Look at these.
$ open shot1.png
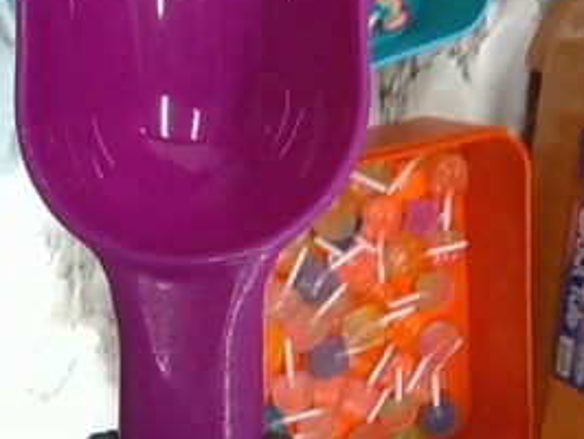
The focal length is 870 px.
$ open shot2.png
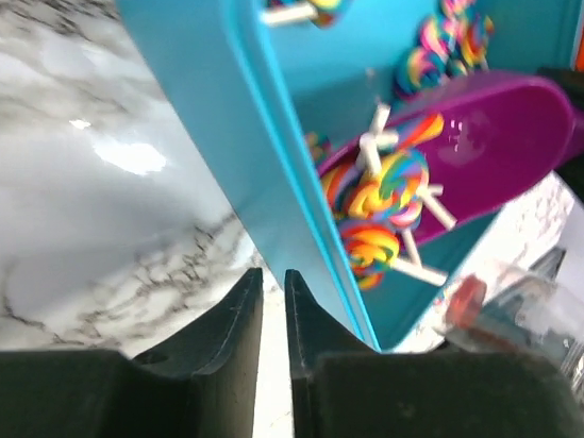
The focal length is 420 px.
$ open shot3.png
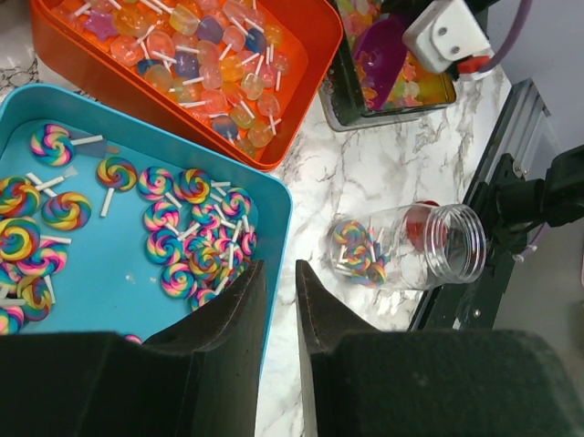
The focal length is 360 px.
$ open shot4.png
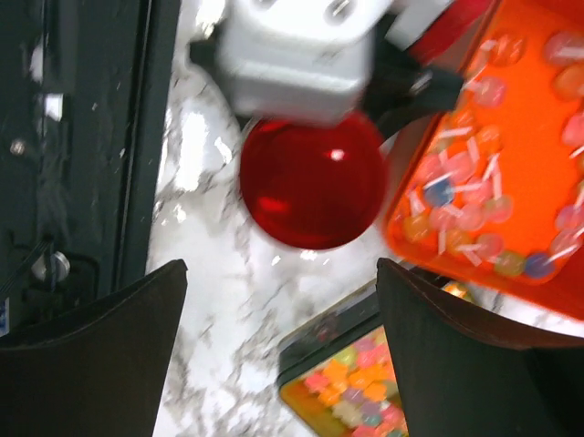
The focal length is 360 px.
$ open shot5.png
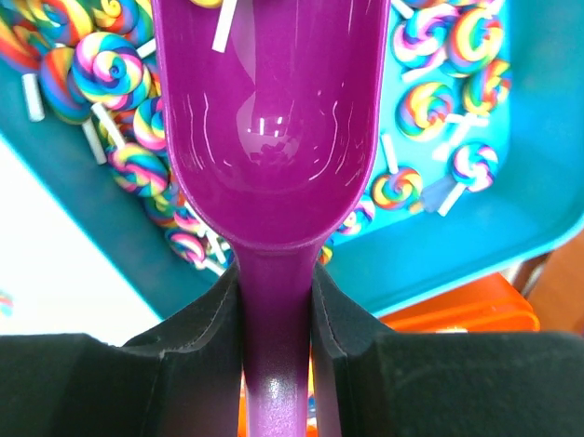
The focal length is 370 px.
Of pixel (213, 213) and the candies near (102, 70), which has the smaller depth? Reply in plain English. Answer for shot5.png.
Between pixel (213, 213) and the candies near (102, 70), the lens is nearest to pixel (213, 213).
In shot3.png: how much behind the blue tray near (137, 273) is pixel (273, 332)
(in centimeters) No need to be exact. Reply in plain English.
How much farther pixel (273, 332) is than the blue tray near (137, 273) from the camera: 6 cm.
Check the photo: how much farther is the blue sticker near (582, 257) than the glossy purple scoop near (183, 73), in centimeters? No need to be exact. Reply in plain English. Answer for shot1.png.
The depth of the blue sticker near (582, 257) exceeds that of the glossy purple scoop near (183, 73) by 23 cm.
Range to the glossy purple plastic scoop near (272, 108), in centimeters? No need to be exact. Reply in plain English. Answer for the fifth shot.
The distance from the camera to the glossy purple plastic scoop near (272, 108) is 12 cm.
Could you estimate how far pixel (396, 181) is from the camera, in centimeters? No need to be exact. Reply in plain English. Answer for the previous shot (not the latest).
Seen from the camera, pixel (396, 181) lies at a depth of 24 cm.
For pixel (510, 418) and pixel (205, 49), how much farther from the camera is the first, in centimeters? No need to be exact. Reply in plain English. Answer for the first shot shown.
Relative to the camera, pixel (510, 418) is deeper than pixel (205, 49) by 28 cm.
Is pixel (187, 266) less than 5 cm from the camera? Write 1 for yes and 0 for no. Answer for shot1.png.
0
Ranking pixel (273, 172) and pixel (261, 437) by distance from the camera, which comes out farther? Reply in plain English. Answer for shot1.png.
In terms of distance to the camera, between pixel (273, 172) and pixel (261, 437) the larger belongs to pixel (273, 172).
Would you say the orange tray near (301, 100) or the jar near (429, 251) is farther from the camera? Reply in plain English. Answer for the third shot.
Checking the orange tray near (301, 100) against the jar near (429, 251), the farther from the camera turns out to be the orange tray.
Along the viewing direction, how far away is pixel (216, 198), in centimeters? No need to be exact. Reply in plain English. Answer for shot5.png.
Looking through the camera, pixel (216, 198) is about 11 cm away.
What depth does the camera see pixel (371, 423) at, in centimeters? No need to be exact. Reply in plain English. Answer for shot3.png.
Along the camera's viewing axis, pixel (371, 423) is 3 cm out.
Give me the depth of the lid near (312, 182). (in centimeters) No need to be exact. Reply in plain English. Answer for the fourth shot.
The picture puts the lid near (312, 182) at a depth of 14 cm.
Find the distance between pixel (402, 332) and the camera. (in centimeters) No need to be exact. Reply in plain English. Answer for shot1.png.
From where the picture was taken, pixel (402, 332) is about 45 cm away.
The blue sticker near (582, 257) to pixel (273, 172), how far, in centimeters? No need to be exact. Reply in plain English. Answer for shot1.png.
The real-world distance between the blue sticker near (582, 257) and pixel (273, 172) is approximately 28 cm.
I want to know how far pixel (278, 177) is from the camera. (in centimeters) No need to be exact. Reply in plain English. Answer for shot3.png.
Judging by eye, pixel (278, 177) is 34 cm from the camera.
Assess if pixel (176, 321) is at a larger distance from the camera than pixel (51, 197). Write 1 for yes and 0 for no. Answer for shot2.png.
1
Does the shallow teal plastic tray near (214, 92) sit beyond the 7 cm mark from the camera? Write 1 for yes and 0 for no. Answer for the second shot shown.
1
